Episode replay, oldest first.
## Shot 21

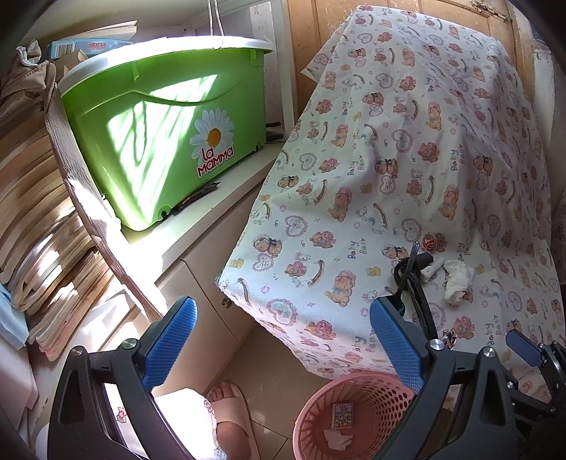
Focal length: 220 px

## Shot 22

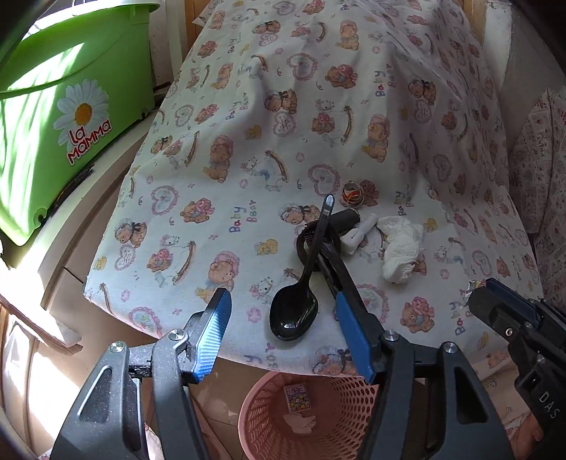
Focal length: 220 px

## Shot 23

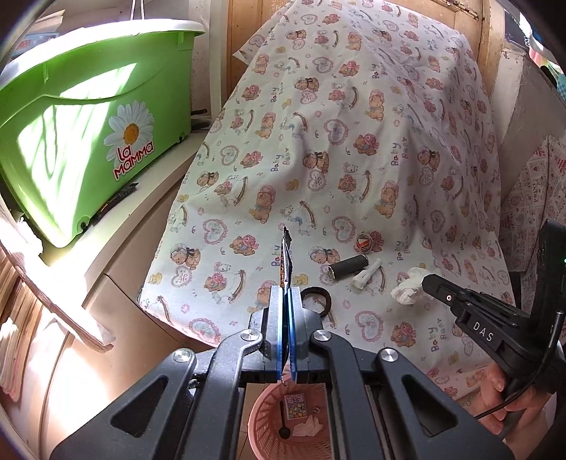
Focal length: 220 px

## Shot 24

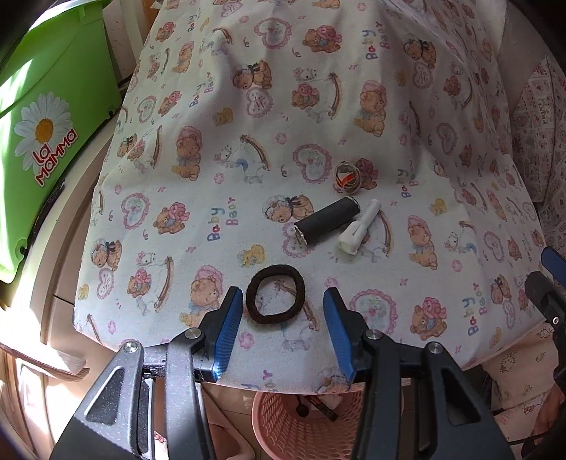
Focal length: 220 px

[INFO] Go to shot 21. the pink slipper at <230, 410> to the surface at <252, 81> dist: 745 mm
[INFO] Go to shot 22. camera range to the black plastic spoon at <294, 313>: 132 mm
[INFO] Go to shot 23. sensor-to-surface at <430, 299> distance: 215 mm
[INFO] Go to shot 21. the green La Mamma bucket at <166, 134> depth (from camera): 256 mm
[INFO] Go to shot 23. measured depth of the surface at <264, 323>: 90 mm
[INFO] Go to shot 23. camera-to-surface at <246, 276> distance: 232 mm
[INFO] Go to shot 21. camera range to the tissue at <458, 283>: 184 mm
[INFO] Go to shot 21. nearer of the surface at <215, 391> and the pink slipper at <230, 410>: the pink slipper at <230, 410>
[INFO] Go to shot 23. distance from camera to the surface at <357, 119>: 250 mm
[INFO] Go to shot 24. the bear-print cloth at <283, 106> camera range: 164 mm
